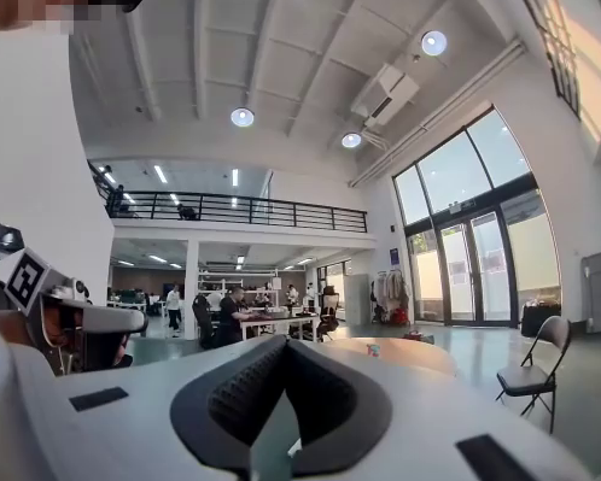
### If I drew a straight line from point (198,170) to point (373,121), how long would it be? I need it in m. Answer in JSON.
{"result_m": 5.95}

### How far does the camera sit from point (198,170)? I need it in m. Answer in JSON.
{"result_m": 6.03}

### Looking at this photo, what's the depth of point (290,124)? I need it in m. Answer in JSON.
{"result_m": 5.08}

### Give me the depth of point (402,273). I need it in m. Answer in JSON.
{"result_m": 4.46}

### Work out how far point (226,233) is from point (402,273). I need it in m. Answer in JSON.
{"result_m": 4.54}

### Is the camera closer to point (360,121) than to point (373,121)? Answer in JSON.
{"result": false}

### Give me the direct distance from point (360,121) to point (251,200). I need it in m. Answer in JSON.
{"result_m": 3.80}

